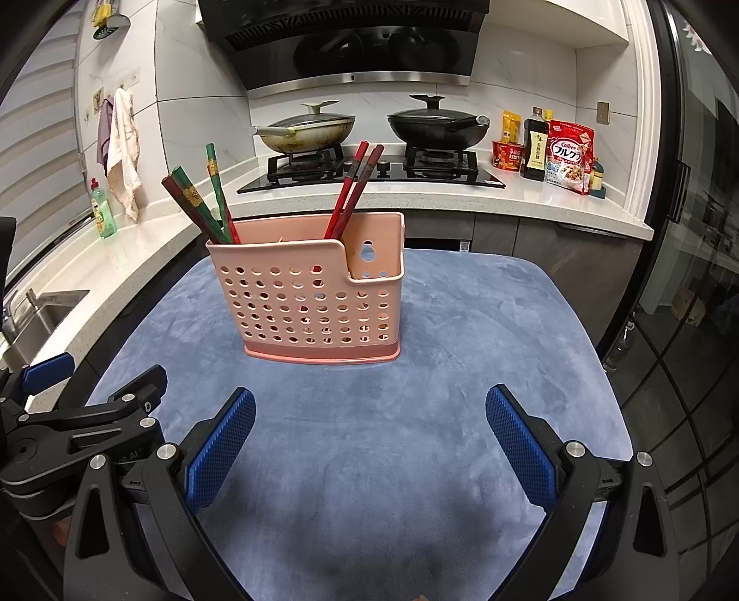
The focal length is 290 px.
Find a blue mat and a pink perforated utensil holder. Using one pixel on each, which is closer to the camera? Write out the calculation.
Blue mat: pixel (462, 352), depth ≈ 31.8 cm
Pink perforated utensil holder: pixel (310, 296), depth ≈ 25.8 cm
Compare the depths: 25.8 < 31.8
Closer to the camera: pink perforated utensil holder
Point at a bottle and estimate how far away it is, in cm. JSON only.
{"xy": [534, 148], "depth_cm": 73.3}
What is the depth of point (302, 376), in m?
0.298
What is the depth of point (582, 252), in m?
0.652
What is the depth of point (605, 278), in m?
0.691
